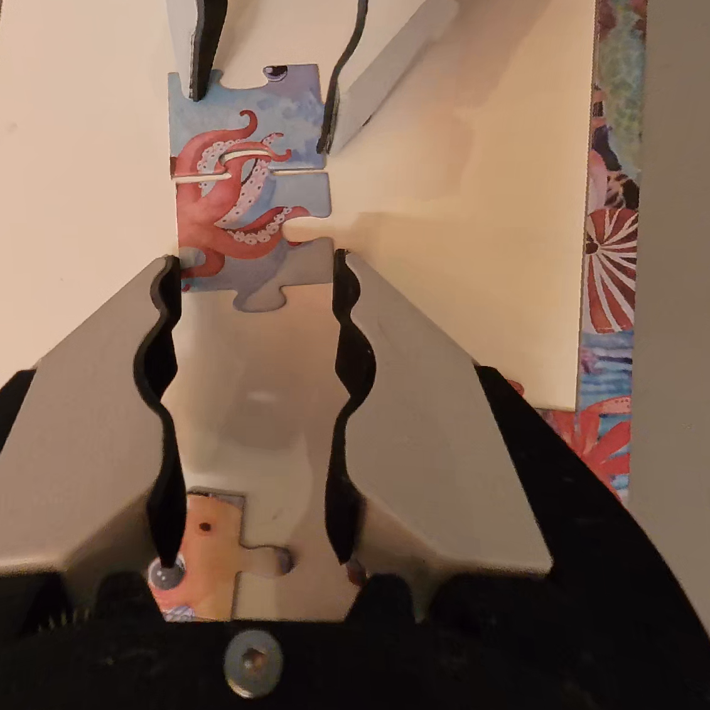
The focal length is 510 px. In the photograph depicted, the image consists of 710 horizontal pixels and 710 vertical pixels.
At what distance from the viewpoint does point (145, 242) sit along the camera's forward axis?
14.3 cm

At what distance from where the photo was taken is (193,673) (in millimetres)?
50

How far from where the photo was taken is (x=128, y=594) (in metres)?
0.06

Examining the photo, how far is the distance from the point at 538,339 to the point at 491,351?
0.01 m

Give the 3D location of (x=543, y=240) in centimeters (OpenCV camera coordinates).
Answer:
(5.5, -3.6, 16.3)

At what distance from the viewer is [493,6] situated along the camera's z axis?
0.16 m

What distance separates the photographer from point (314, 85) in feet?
0.50

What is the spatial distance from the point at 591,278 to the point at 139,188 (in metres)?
0.14

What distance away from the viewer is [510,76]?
0.534ft

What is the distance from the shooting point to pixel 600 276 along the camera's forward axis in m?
0.17

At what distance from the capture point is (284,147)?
0.15 meters

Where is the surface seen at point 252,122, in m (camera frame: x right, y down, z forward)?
(-0.032, -0.073, 0.149)

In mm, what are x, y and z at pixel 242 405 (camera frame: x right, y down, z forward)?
(-34, 14, 147)

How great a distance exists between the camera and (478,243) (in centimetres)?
16.0
